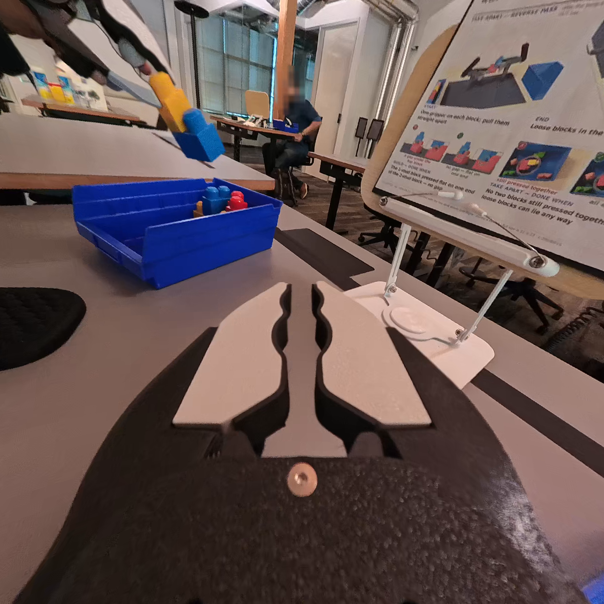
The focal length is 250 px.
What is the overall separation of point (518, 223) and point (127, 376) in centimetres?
43.3

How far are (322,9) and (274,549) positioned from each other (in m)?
6.850

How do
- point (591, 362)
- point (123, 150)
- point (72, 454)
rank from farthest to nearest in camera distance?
point (591, 362) → point (123, 150) → point (72, 454)

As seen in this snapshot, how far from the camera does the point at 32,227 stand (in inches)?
18.96

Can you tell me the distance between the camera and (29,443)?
0.660 ft

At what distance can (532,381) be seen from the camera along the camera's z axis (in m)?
0.351

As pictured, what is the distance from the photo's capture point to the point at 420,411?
0.217 ft

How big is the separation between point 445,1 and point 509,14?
548.4 cm

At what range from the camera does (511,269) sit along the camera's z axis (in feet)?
0.901

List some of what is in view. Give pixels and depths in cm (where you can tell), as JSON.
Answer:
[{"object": "seated person", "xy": [304, 116]}, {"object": "blue bin", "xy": [176, 228], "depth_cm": 35.3}, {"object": "blue block", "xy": [199, 140], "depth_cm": 34.4}]

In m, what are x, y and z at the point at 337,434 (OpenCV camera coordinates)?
(0.010, 0.039, 0.075)

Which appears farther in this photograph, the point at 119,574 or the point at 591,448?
the point at 591,448

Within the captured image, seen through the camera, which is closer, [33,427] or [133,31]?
[33,427]

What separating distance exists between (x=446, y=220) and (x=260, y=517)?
1.168 feet

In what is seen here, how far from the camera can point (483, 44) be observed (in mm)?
294

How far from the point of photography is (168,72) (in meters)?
0.320

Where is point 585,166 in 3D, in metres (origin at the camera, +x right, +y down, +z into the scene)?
(0.258, -0.123, 0.230)

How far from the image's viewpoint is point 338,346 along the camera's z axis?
0.086 m
